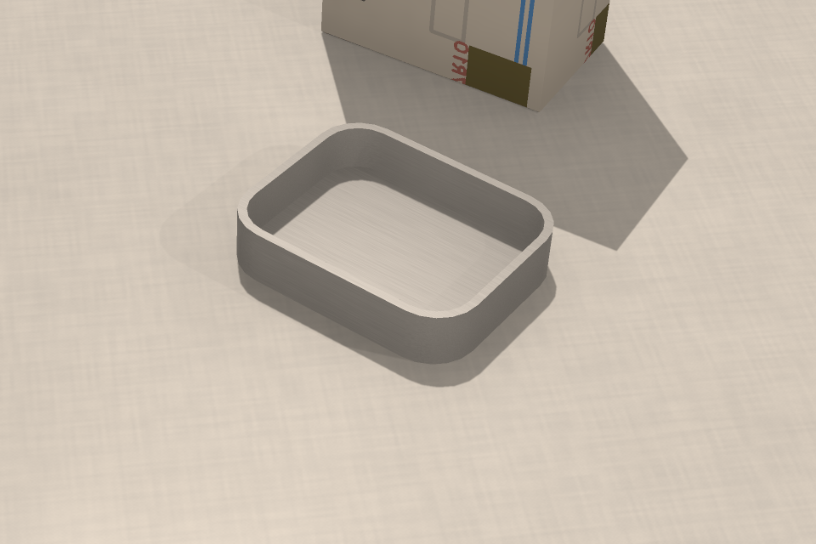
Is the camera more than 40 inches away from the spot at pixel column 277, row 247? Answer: no
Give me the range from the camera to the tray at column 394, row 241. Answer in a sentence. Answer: The distance from the camera to the tray at column 394, row 241 comes out to 27.4 inches.
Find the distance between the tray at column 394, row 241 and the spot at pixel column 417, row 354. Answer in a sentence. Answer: The vector from the tray at column 394, row 241 to the spot at pixel column 417, row 354 has a length of 2.3 inches.
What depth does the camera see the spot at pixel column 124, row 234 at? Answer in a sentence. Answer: The spot at pixel column 124, row 234 sits 27.4 inches from the camera.
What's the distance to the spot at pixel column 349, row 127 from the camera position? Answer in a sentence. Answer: Looking through the camera, the spot at pixel column 349, row 127 is about 28.2 inches away.
